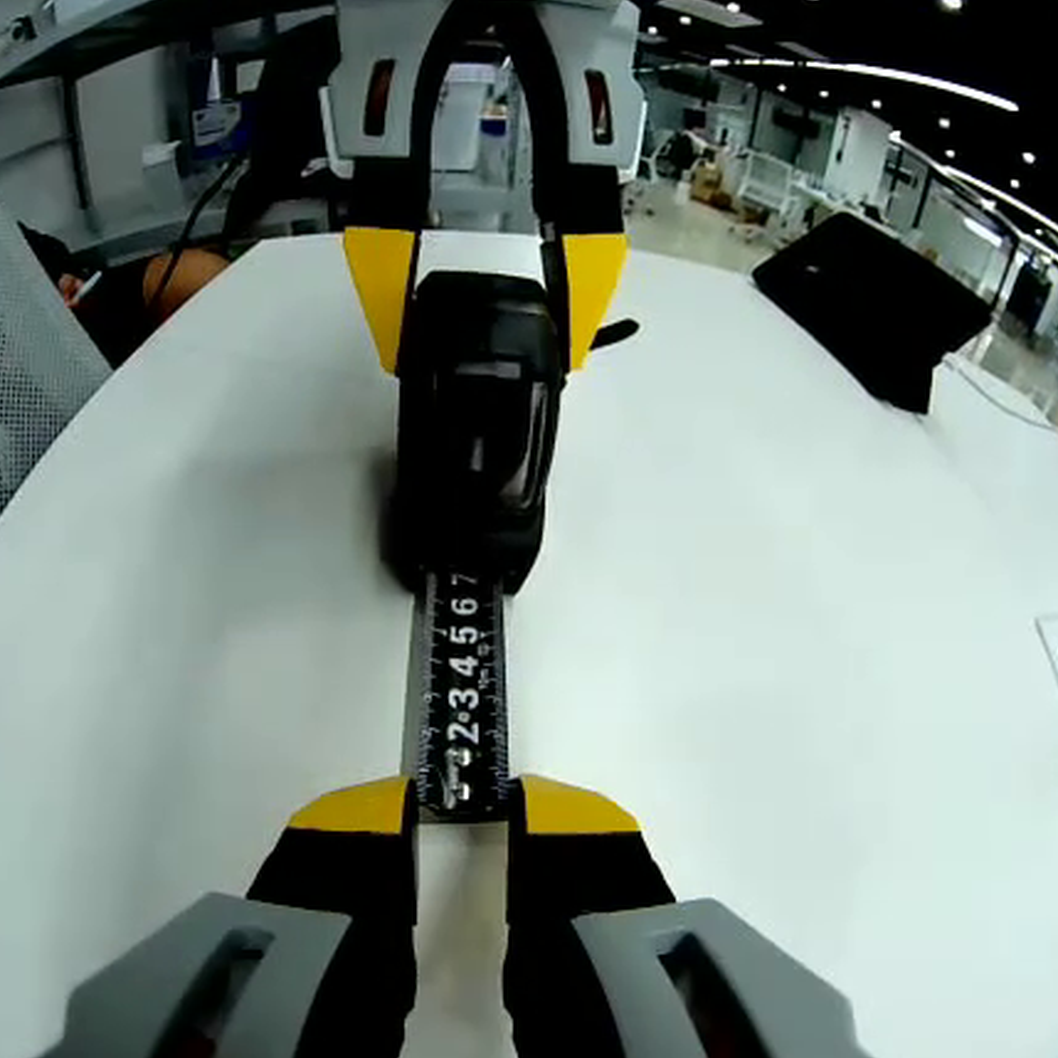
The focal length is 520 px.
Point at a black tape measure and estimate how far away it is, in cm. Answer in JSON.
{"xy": [462, 768], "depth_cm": 12.1}
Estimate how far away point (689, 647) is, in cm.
16.4
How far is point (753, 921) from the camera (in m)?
0.099
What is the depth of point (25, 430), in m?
0.230
